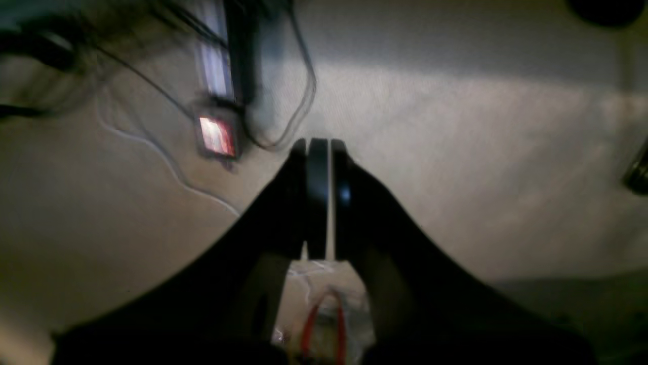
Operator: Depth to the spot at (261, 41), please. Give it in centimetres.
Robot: Roughly 18 centimetres from the viewpoint.
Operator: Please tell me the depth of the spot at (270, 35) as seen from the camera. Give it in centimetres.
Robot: Approximately 18 centimetres.
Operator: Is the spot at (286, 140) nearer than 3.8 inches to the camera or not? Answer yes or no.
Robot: no
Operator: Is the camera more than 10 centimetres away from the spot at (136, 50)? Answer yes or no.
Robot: yes
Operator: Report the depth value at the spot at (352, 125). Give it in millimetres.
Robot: It's 207 millimetres away.
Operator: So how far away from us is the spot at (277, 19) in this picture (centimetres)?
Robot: Somewhere near 18 centimetres.
